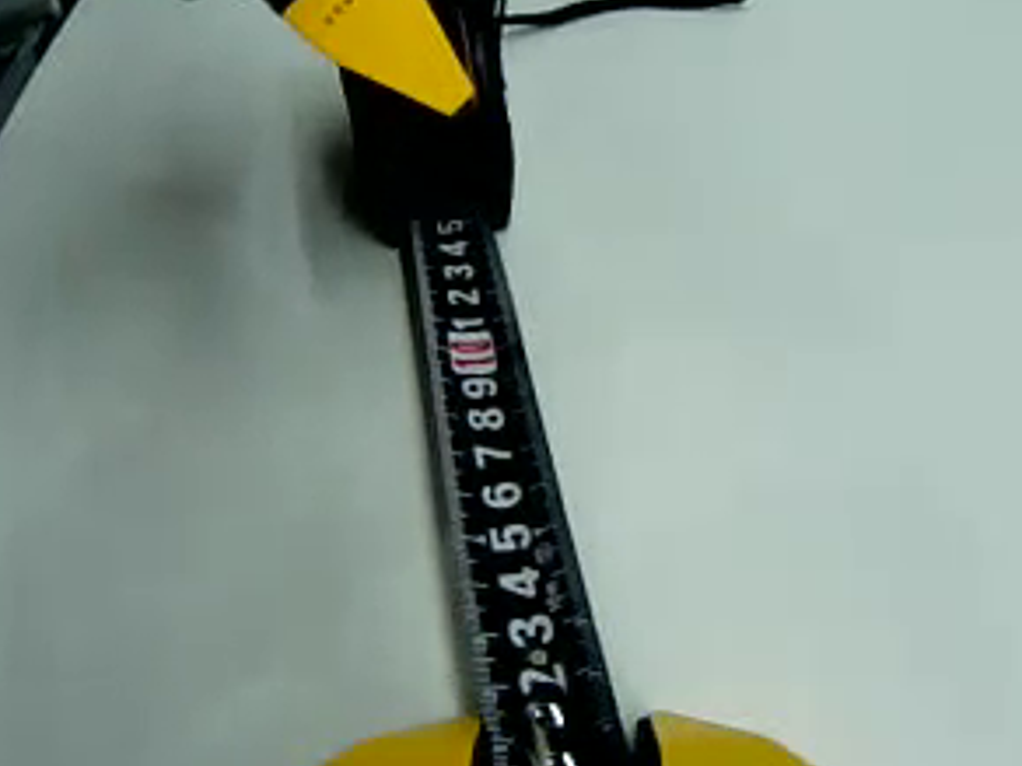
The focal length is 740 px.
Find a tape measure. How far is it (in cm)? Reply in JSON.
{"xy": [558, 746], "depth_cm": 10.7}
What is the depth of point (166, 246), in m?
0.215
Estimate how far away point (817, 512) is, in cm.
15.4
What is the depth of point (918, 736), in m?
0.121
